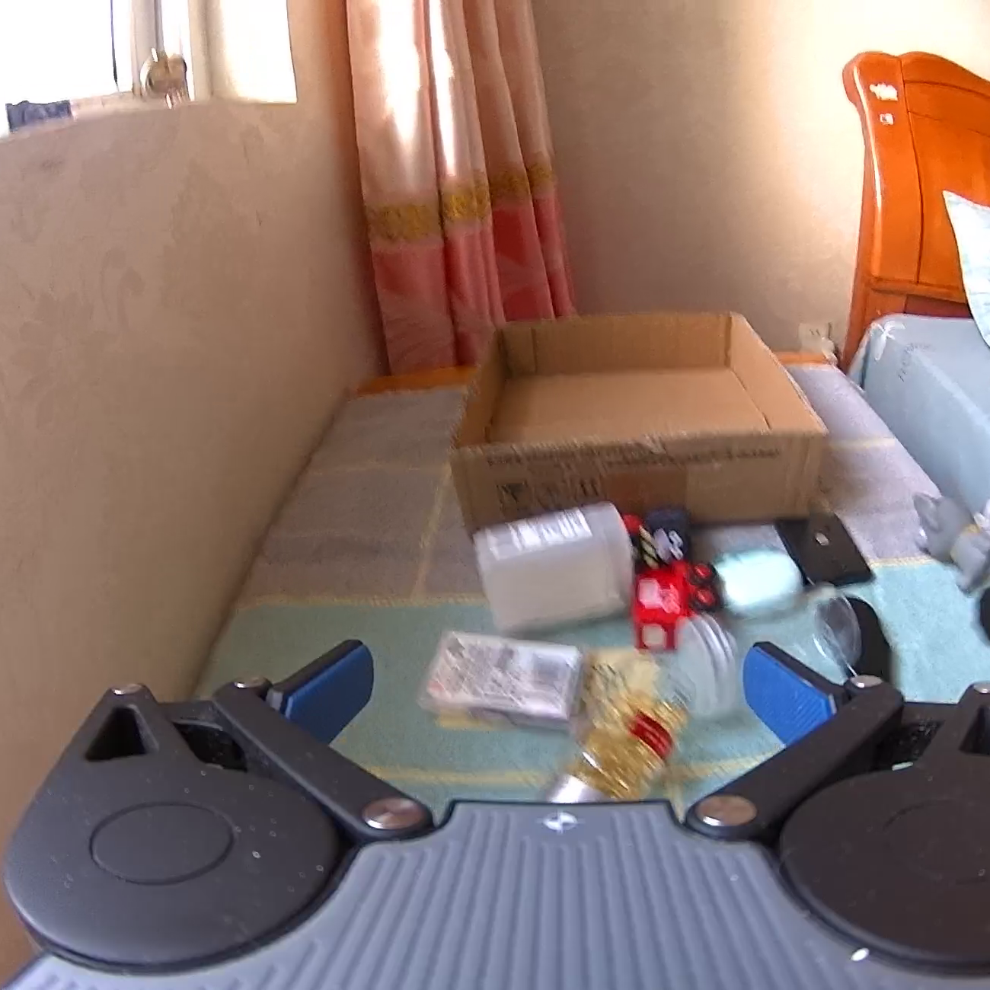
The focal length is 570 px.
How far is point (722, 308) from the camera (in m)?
1.24
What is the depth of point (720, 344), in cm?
55.1
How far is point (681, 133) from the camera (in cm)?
99.1
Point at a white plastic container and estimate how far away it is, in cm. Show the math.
Location: (555, 569)
Endpoints: (482, 584), (631, 553)
Size in the image = sqrt((631 - 482)^2 + (584 - 553)^2) = 152 px
Physical size: about 8.3 cm
Depth = focal length * physical size / size in the image = 570 * 8.3 / 152 = 31.1 cm
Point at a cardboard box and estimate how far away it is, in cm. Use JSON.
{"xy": [640, 413], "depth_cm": 50.3}
